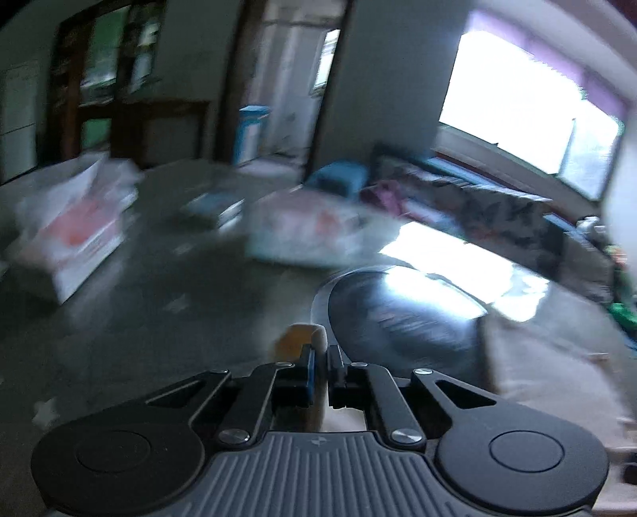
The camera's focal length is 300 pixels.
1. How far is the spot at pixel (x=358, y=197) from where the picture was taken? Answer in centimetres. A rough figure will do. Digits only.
152
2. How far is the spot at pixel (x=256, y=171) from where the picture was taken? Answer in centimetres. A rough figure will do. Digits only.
296
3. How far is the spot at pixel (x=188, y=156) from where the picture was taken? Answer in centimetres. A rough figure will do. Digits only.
207
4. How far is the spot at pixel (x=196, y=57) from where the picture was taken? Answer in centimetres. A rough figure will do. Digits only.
169
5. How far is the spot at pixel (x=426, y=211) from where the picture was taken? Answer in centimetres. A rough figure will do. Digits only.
160
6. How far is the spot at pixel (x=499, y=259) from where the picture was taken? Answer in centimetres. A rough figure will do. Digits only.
57
